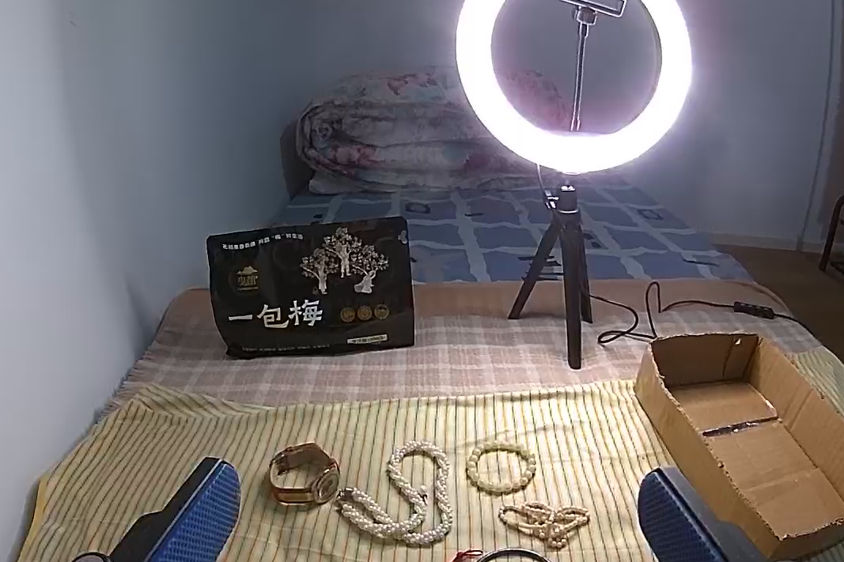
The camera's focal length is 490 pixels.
What distance is the black snack bag from the camera at?
a) 0.55 metres b) 1.20 metres c) 0.25 metres
a
What's the black snack bag's width?
a) 0.15 metres b) 0.08 metres
a
The gold watch at pixel (304, 455) from the tripod at pixel (564, 230), distance?
a) 0.69 metres b) 0.36 metres c) 0.19 metres
b
